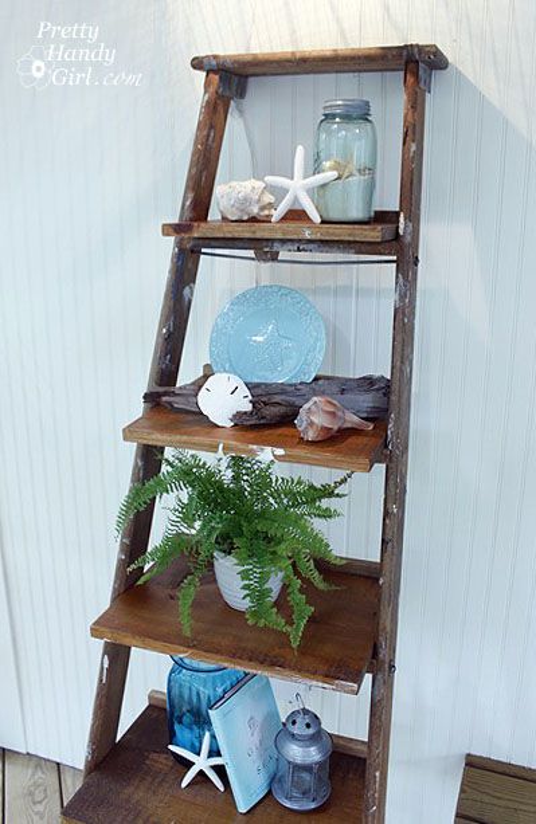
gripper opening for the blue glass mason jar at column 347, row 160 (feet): 0.3
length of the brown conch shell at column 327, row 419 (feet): 0.4
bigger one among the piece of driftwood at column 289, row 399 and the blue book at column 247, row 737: piece of driftwood
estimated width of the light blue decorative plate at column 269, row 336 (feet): 0.6
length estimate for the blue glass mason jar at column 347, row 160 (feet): 0.6
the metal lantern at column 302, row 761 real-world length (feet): 0.6
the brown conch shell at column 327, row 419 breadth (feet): 0.2
